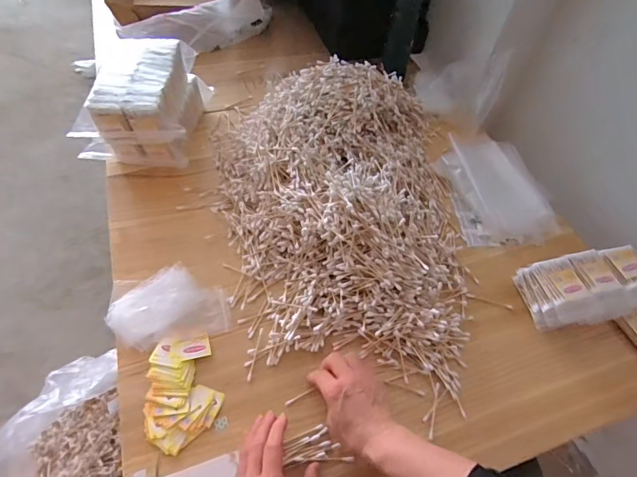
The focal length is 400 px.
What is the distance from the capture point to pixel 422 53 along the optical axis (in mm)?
941

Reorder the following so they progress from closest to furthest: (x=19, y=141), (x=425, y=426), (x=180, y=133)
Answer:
(x=425, y=426), (x=180, y=133), (x=19, y=141)

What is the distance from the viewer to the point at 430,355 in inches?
20.18

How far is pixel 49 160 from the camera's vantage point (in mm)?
1462

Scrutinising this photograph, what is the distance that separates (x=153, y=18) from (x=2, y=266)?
804 millimetres

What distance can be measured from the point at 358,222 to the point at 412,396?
0.778 ft

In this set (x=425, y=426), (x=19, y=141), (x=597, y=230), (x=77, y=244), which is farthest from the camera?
(x=19, y=141)

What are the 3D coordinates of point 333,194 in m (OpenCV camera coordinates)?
(0.022, -0.064, 0.569)

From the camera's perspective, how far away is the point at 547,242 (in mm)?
613

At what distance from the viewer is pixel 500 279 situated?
0.61 m

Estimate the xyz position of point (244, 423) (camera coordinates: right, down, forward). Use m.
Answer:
(-0.088, 0.222, 0.475)

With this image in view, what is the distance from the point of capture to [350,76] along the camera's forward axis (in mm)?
725

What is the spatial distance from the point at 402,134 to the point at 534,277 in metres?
0.36

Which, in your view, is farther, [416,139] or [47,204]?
[47,204]

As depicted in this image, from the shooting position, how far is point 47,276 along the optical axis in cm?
110.5

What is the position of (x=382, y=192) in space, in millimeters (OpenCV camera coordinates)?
(100, -72, 615)

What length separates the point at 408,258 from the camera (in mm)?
556

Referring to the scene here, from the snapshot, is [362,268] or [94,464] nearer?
[362,268]

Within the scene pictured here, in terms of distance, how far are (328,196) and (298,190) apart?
0.05 m

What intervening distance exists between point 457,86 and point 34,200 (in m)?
1.23

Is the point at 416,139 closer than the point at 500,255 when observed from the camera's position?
No

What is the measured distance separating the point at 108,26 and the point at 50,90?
0.85 meters

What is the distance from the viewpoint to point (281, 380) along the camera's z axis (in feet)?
1.65
